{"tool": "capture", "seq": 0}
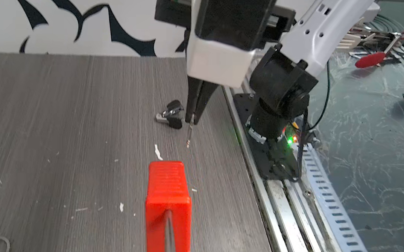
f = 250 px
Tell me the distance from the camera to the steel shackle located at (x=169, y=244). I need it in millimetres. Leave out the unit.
92

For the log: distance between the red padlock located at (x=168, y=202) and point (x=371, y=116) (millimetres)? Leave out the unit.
613

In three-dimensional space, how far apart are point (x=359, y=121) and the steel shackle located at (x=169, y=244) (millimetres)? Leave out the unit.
592

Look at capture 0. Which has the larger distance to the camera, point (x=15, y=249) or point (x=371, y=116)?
point (x=371, y=116)

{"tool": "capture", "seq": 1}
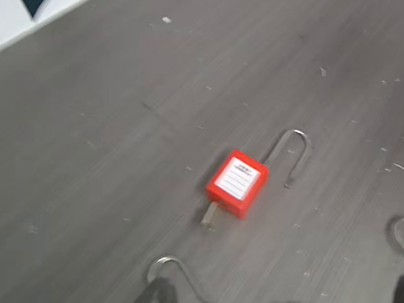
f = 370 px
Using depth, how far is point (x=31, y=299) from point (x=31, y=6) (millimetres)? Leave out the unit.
336

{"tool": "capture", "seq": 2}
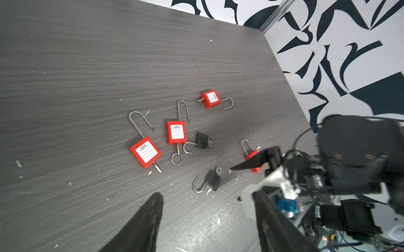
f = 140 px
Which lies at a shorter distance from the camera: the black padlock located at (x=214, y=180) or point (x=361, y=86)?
black padlock located at (x=214, y=180)

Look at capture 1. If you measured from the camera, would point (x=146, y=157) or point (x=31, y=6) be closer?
point (x=146, y=157)

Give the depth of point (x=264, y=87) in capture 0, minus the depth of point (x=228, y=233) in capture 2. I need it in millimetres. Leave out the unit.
102

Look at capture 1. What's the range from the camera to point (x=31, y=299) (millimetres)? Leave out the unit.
342

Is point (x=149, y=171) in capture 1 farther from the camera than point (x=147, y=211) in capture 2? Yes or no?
yes

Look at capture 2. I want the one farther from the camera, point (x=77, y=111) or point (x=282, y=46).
point (x=282, y=46)

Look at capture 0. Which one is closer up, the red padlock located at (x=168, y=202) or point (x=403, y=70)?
red padlock located at (x=168, y=202)

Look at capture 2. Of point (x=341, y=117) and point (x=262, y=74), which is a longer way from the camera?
point (x=262, y=74)

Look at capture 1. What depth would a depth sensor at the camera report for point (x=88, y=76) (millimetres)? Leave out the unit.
452

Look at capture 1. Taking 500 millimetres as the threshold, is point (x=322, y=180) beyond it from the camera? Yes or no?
no

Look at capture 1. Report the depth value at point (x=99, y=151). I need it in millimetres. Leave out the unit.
401

